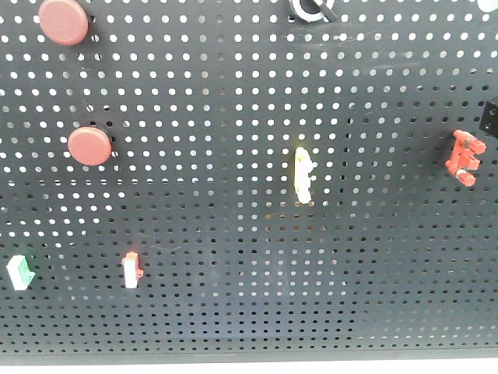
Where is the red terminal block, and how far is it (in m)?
(463, 160), 0.373 m
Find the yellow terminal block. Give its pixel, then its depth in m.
(302, 181), 0.367 m
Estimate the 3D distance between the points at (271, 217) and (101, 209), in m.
0.188
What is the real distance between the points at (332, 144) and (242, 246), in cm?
15.7
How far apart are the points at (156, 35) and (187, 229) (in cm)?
20.5
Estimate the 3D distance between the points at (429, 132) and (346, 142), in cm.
8.6
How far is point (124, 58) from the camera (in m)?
0.351
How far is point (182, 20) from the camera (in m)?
0.339
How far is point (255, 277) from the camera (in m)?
0.464
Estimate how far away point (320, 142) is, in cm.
39.1
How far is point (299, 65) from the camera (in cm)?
35.8
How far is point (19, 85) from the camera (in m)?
0.357
